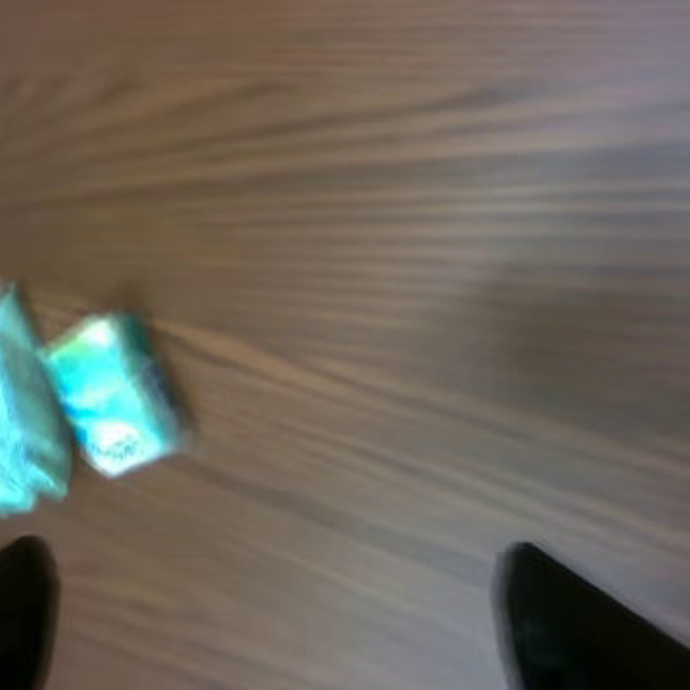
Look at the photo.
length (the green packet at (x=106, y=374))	0.082 m
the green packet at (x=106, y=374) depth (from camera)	0.323 m
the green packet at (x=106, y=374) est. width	0.058 m
